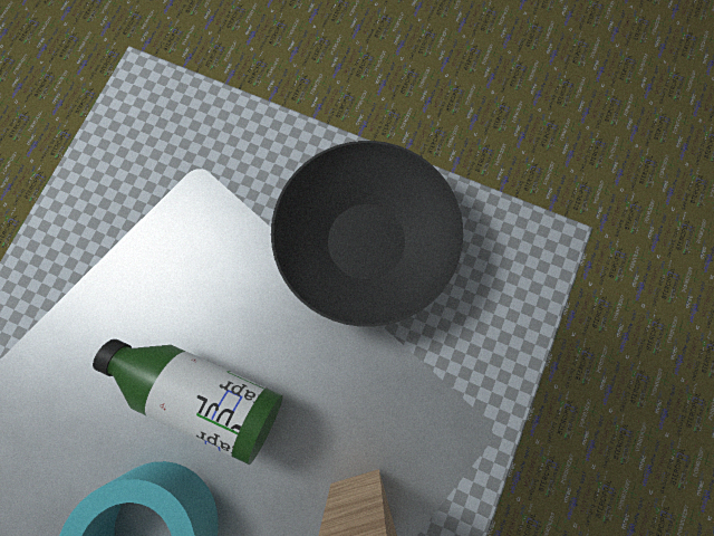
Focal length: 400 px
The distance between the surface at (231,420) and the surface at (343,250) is 17.8 centimetres.
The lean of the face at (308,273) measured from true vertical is 50 degrees.
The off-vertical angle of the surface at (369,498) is 0 degrees.
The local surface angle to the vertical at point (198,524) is 1 degree.
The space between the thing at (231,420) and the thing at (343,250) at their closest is 7.7 centimetres.
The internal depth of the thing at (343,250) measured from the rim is 4.1 centimetres.
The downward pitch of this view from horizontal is 80 degrees.
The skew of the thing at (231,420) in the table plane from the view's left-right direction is 23 degrees.
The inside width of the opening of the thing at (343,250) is 16.4 centimetres.
